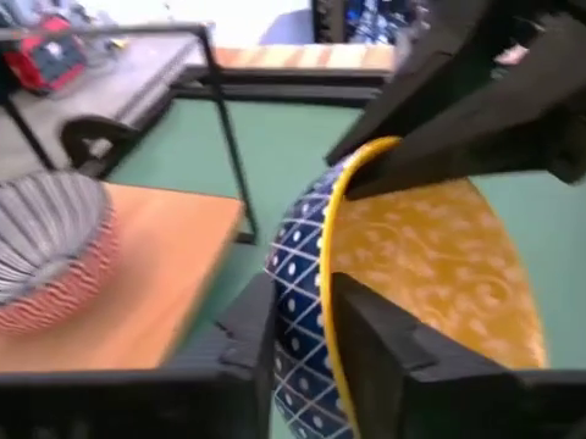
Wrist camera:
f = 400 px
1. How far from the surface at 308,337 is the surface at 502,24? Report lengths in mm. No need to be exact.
101
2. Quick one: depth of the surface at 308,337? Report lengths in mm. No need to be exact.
86
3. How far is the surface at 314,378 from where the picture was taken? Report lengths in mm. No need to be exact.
86
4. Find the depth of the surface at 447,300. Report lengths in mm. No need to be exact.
145
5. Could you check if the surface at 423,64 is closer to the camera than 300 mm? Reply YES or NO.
YES
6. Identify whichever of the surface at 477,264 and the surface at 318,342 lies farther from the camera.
surface at 477,264
